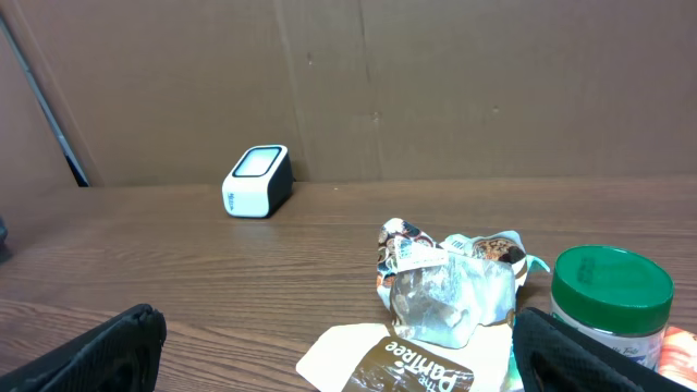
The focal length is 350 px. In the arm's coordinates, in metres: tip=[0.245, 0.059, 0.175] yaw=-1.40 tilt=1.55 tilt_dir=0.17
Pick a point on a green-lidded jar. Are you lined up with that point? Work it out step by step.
Green-lidded jar: at (611, 284)
Going straight down, the gripper lands: below the image
Error right in the image ≈ 0.159 m
Error up in the image ≈ 0.111 m
Image right, in the arm's axes = (cos(yaw), sin(yaw)) = (cos(-1.40), sin(-1.40)) = (0.170, -0.985)
Image up, in the arm's axes = (-sin(yaw), cos(yaw)) = (0.985, 0.170)
Move = error right * image right + error up * image up = 0.159 * (0.170, -0.985) + 0.111 * (0.985, 0.170) = (0.136, -0.138) m
Target = tip + move = (0.245, 0.059) + (0.136, -0.138) = (0.381, -0.079) m
Distance to move = sqrt(0.136^2 + (-0.138)^2) = 0.194 m
Lined up (within 0.02 m)? 0.194 >= 0.02, so no
